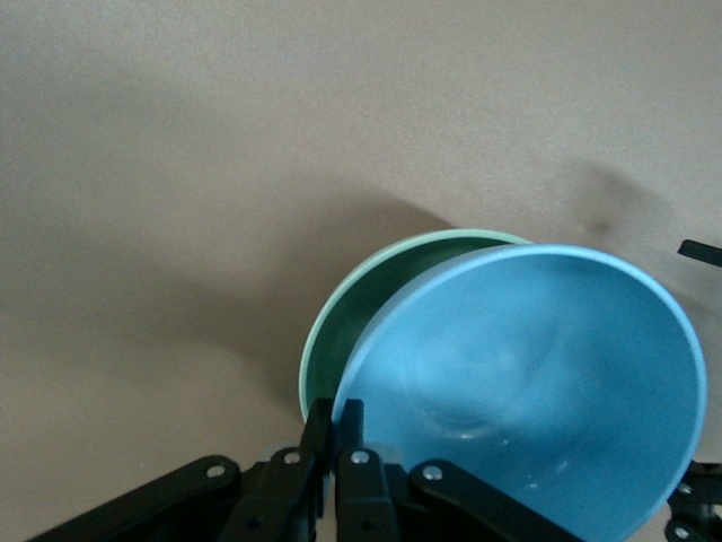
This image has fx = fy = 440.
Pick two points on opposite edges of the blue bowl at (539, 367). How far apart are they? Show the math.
Physical size ≈ 12.2 cm
Opposite edges: (381, 310), (698, 437)
Size in pixels = sqrt((698 - 381)^2 + (437 - 310)^2) = 341 px
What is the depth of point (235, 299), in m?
0.224
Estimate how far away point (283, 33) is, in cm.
19.2
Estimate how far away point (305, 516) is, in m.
0.107
